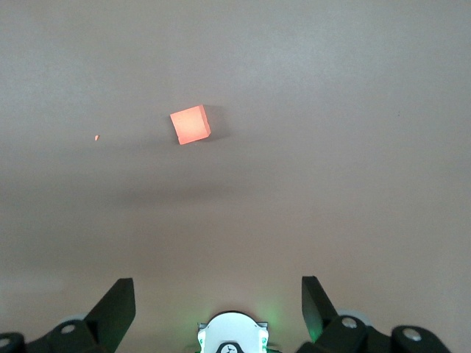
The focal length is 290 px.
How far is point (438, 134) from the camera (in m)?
0.605
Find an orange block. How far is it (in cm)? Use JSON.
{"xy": [190, 121], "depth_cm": 55.2}
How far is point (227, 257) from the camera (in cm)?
71.1
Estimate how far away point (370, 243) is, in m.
0.687
